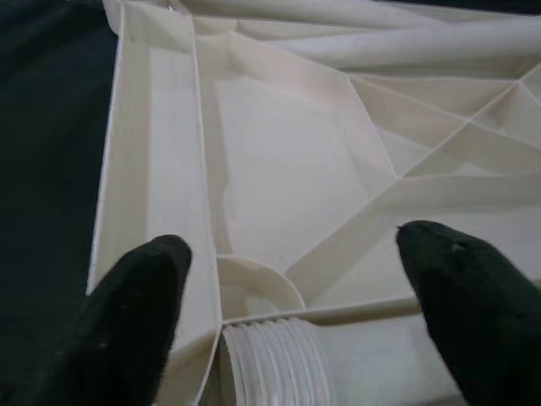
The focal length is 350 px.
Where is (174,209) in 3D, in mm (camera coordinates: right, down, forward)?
(-48, 1, 168)

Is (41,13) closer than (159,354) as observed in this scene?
No

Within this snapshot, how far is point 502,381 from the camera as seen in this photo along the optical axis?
63 mm

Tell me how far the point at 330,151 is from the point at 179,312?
0.501 ft

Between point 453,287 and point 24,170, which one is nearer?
point 453,287

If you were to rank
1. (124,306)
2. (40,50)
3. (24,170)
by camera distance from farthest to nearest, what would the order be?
(40,50), (24,170), (124,306)

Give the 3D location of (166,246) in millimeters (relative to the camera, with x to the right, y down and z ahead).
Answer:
(-27, 10, 87)

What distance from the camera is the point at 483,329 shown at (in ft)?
0.222

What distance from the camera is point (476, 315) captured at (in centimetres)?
7.0

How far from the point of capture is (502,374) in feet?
0.208

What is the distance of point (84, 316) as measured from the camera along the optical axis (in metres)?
0.062

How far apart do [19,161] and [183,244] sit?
0.184m

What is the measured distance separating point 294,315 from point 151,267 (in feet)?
0.249

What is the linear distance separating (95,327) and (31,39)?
0.322 metres

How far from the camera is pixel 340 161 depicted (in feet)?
0.696

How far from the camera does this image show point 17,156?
218 millimetres

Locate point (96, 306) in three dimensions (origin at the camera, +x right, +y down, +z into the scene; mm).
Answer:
(-33, 18, 65)

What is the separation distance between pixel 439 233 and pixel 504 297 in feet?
0.067

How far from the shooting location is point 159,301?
7.7cm

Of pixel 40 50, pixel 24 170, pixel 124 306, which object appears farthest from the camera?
pixel 40 50

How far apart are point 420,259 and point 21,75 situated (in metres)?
0.306

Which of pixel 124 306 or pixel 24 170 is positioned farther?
pixel 24 170

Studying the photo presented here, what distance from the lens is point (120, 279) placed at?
7.1 cm
